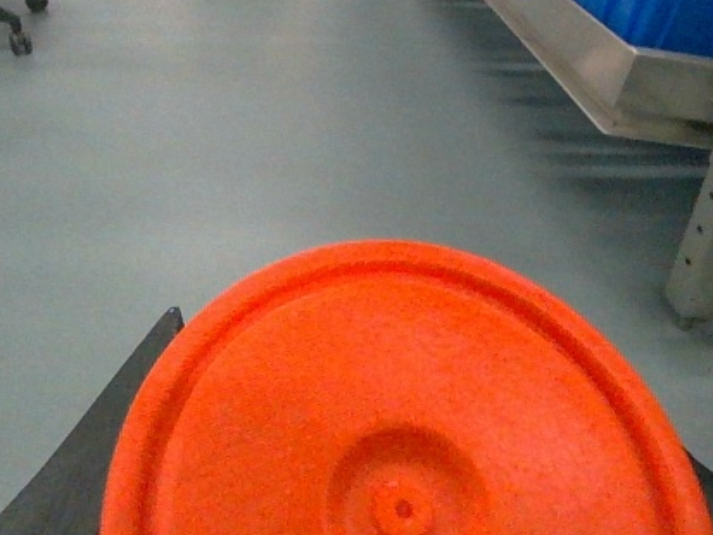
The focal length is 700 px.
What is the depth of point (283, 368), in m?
0.067
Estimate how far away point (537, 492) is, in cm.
6.4
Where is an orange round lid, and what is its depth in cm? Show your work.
Pixel: (411, 442)
Opposite edges: (130, 410), (660, 410)
Size in pixels = 660 − 130 = 530 px
Real size ≈ 5.1 cm
Distance = focal length × real size ÷ size in pixels = 700 × 5.1 ÷ 530 = 6.7 cm
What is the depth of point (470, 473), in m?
0.065
